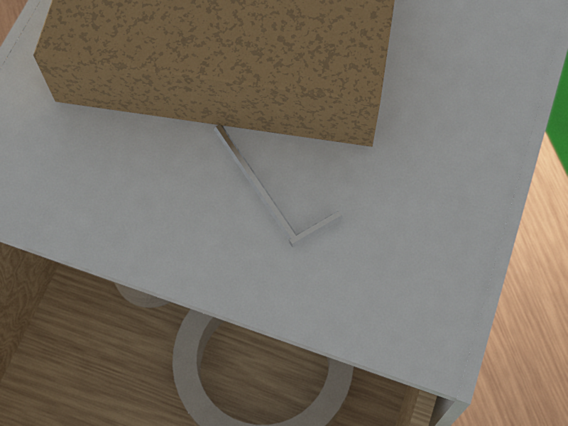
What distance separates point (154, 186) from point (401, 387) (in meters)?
0.20

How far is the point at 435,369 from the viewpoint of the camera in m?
0.36

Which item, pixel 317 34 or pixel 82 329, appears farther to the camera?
pixel 82 329

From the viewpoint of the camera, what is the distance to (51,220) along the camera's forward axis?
388mm

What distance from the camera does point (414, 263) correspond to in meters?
0.38

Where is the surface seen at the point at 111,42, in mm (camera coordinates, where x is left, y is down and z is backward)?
(76, -75, -379)

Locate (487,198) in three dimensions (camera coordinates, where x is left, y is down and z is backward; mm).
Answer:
(-93, -7, -391)

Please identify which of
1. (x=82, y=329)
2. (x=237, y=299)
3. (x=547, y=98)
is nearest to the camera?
(x=237, y=299)

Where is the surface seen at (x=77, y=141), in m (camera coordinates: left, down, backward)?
(0.097, -0.034, -0.404)

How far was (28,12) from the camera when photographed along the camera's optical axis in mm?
435

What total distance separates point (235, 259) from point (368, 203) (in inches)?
2.58

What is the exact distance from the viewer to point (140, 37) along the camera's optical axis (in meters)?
0.38

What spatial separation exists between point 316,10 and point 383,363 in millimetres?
158

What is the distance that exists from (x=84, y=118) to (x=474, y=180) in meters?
0.19

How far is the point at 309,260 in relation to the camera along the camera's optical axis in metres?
0.38

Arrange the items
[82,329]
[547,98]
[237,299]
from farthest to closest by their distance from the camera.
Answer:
1. [82,329]
2. [547,98]
3. [237,299]

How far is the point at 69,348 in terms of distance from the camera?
1.695ft

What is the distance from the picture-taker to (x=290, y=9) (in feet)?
1.26

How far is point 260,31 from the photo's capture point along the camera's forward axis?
1.248 feet

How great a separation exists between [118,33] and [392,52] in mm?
134

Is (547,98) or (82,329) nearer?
(547,98)

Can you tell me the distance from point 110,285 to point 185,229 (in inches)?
6.49

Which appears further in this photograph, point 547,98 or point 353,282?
point 547,98
